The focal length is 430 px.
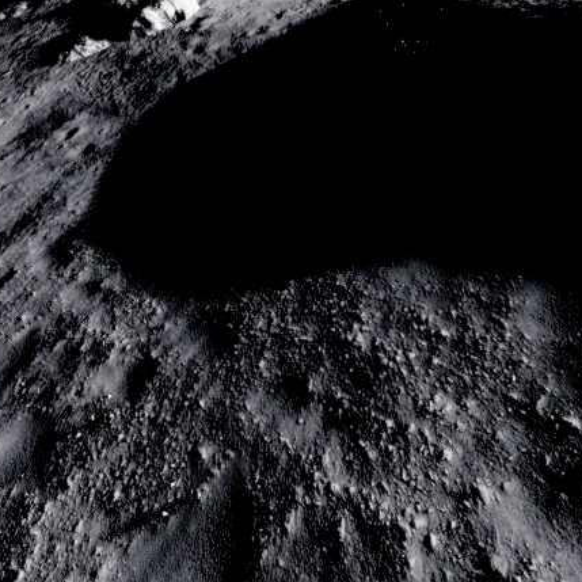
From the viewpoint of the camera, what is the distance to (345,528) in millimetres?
3414

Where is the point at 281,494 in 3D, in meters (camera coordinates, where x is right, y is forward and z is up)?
(-0.07, 3.71, -1.71)

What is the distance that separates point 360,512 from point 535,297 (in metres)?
2.77

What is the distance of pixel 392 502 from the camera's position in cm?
345

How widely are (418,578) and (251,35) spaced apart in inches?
726

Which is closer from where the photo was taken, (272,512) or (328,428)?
(272,512)

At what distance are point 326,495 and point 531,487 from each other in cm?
159

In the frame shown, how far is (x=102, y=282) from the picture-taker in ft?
22.6

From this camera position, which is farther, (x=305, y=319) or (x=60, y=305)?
(x=60, y=305)

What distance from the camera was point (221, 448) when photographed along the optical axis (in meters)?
4.18

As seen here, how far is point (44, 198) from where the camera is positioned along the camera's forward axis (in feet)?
33.1

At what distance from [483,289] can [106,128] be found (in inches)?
484

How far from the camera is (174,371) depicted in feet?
16.9

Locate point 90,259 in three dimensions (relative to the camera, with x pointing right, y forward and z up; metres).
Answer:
(-3.39, 7.51, 0.53)

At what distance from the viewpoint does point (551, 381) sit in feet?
12.4

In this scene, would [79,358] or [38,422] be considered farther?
[79,358]

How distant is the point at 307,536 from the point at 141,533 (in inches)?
57.8

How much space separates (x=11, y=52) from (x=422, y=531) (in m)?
28.0

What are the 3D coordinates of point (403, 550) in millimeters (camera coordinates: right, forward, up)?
(839, 3220, -1910)

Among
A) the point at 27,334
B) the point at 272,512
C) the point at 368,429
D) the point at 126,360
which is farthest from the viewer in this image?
the point at 27,334

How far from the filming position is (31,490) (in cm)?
440

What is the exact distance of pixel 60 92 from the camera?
1661 cm

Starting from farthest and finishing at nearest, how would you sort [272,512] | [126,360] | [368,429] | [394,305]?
1. [126,360]
2. [394,305]
3. [368,429]
4. [272,512]
